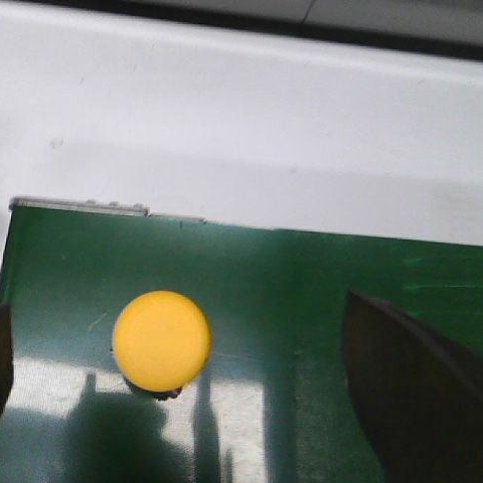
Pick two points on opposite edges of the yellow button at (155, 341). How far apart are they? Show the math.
True size ≈ 3.8 cm
Edge pixels: (113, 341), (209, 341)
Apparent size = 209 - 113 = 96 px
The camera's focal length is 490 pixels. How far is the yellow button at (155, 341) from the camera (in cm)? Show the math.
Distance from the camera = focal length · true size / apparent size = 490 · 3.8 / 96 = 19.4 cm
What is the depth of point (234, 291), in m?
0.271
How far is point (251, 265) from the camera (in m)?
0.276
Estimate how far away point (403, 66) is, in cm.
40.9
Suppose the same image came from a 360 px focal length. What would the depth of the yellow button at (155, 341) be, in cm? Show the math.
Distance from the camera = focal length · true size / apparent size = 360 · 3.8 / 96 = 14.2 cm
